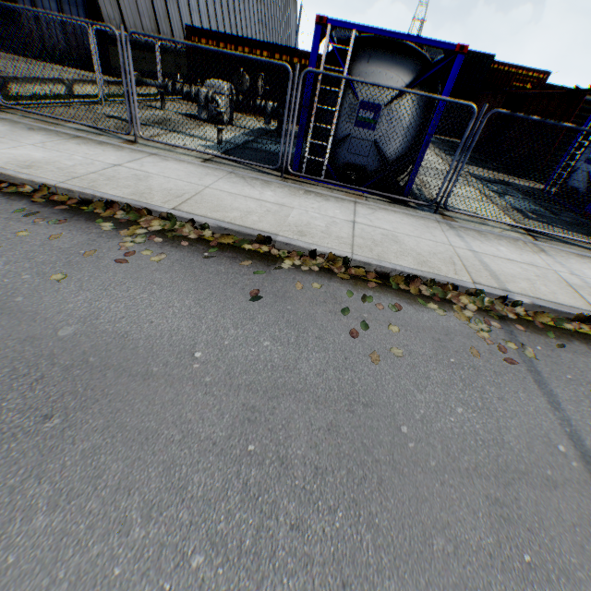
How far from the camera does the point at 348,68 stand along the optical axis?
20.2 feet

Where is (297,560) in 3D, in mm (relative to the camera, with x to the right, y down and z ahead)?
(13, 1525, 1703)

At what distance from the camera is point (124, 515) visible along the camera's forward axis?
173 centimetres

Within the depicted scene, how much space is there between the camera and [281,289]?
3.81m

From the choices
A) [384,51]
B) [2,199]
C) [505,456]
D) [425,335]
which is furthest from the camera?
[384,51]

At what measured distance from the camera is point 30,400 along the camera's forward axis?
2.16 meters

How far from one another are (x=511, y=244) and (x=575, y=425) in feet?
14.6

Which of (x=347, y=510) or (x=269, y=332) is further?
(x=269, y=332)

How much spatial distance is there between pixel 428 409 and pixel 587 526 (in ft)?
4.04

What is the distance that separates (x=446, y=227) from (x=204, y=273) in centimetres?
521

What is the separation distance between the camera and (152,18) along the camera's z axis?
51.1ft

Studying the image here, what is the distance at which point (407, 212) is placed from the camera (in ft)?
22.0

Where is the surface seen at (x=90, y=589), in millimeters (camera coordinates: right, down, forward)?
(-1025, 1468, 1475)

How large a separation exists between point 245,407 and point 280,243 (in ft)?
8.98

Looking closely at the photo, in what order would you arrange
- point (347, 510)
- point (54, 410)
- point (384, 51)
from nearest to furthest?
point (347, 510), point (54, 410), point (384, 51)

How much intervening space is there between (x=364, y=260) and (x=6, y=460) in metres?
4.15

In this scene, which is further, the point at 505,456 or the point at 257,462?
the point at 505,456

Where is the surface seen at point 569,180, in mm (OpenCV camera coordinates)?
(10076, -4231, 10875)

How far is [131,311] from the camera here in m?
3.04

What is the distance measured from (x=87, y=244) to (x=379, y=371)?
3.95 meters

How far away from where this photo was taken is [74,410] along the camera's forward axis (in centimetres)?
215

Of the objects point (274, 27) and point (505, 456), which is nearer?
point (505, 456)

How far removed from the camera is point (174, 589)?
1525mm
